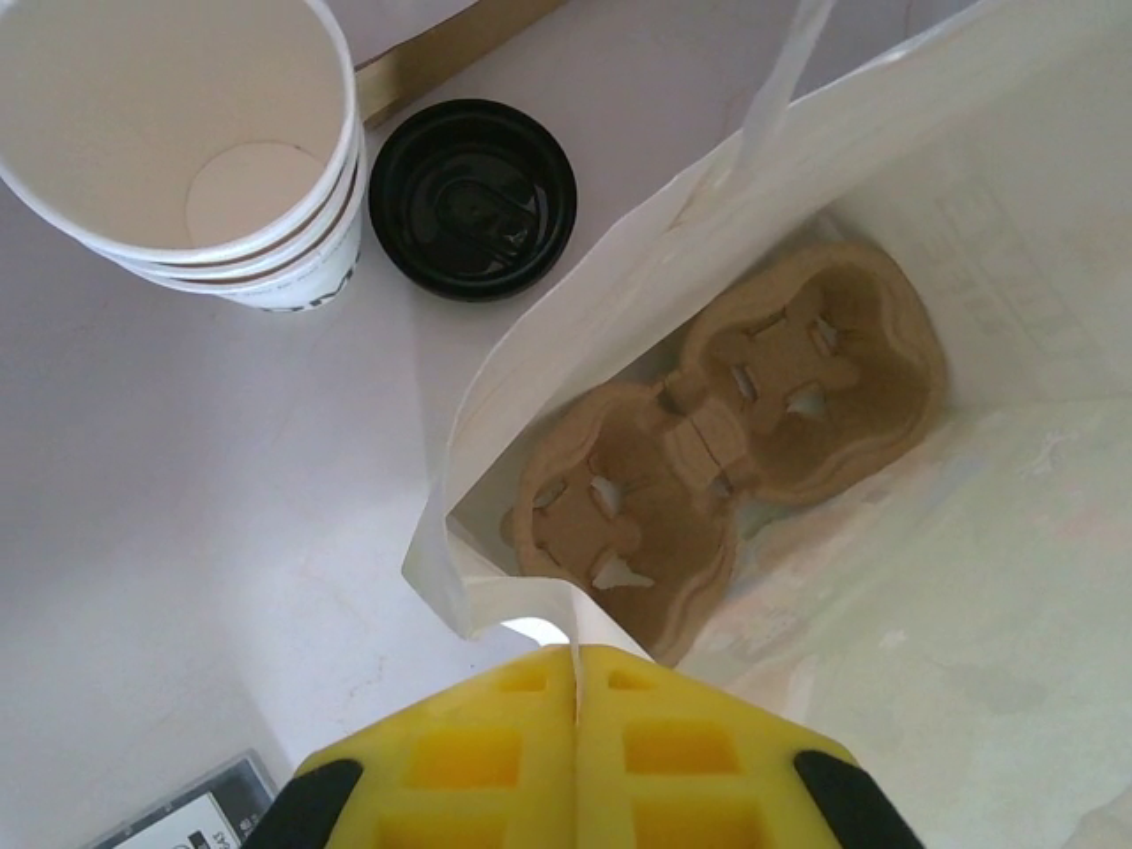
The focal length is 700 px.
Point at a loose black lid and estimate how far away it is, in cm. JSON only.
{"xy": [473, 195], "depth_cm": 31.6}
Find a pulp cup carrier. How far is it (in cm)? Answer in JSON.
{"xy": [726, 443], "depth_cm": 29.5}
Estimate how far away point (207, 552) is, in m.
0.30
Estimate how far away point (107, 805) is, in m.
0.29
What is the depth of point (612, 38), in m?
0.34
